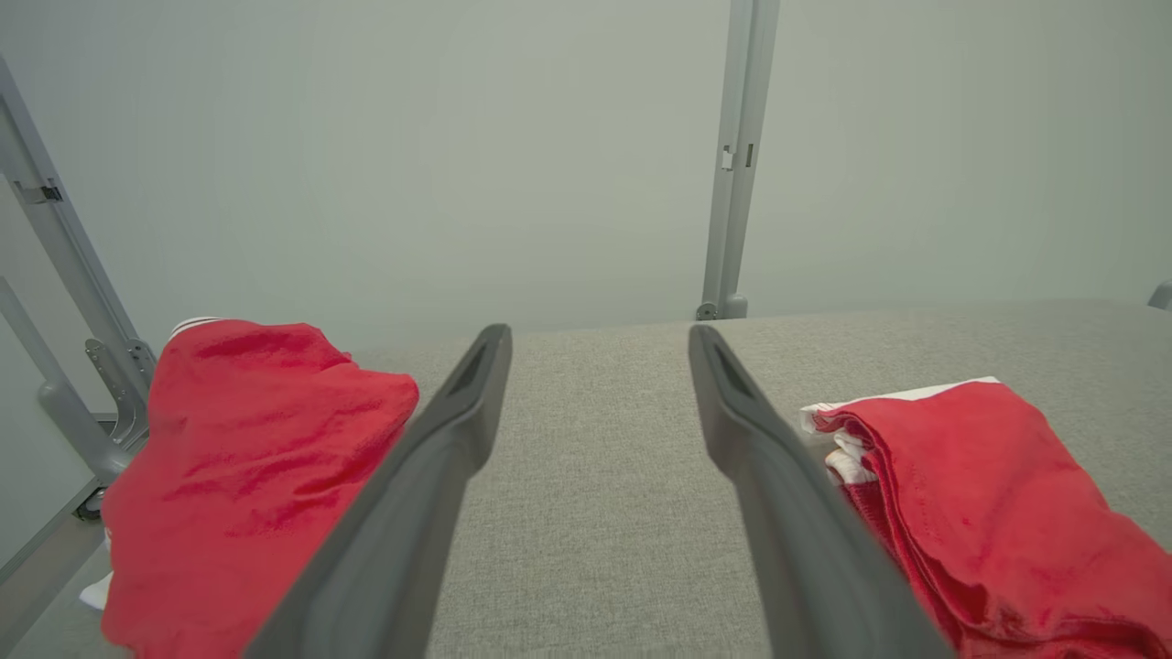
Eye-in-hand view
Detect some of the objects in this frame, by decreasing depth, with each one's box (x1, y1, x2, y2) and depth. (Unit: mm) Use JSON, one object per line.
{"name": "red folded cloth", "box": [102, 320, 418, 658], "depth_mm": 258}
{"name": "red folded cloth", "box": [806, 381, 1172, 657], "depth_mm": 200}

